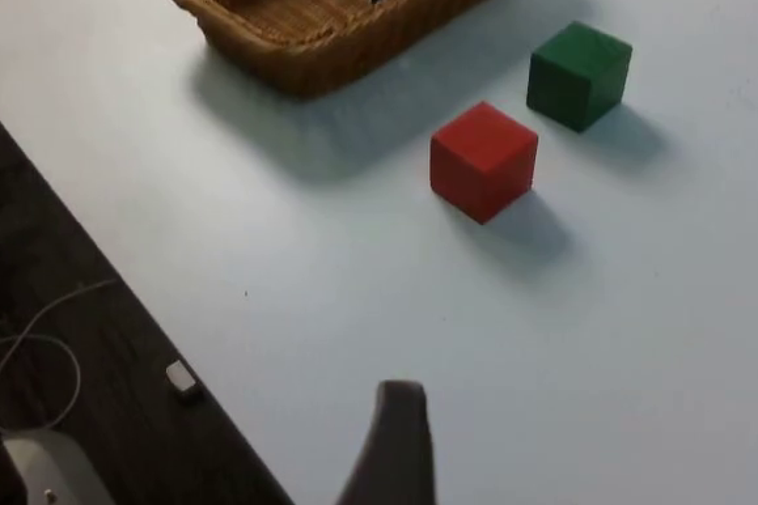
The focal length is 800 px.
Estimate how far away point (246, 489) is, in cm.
122.4
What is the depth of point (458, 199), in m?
0.527
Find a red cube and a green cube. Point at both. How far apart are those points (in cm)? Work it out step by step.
Red cube: at (483, 152), depth ≈ 49.8 cm
Green cube: at (579, 69), depth ≈ 54.4 cm
Difference across the image ≈ 9.4 cm
Depth difference = 54.4 - 49.8 = 4.6 cm
Straight-line distance = √(difference across the image² + depth difference²) = √(9.4² + 4.6²) = 10.5 cm
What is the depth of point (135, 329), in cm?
143.9
